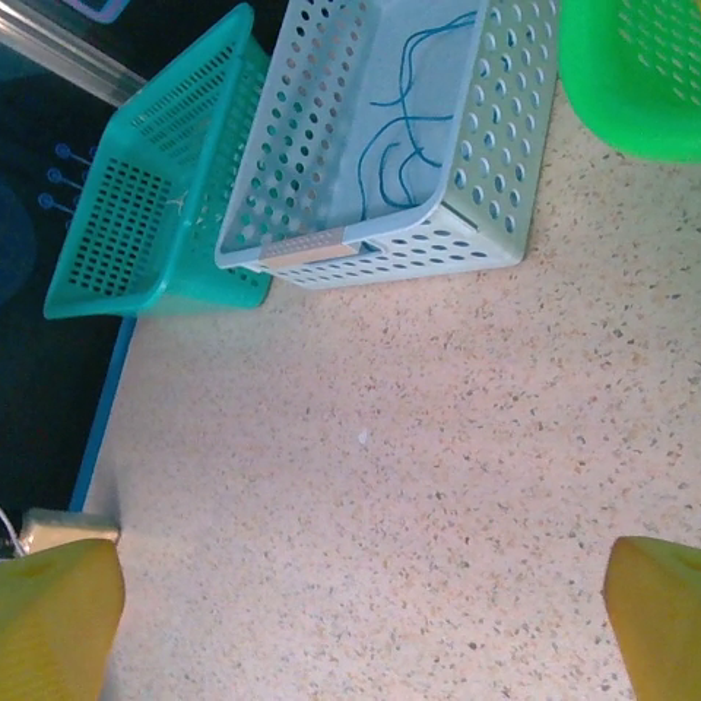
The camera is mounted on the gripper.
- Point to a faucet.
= can't see any faucet
- Tell me the horizontal and vertical moves to align the end effector with the green basket seen at (673, 117). Report lengths in inches. Count right and up as positive.
= (+3.7, +2.4)
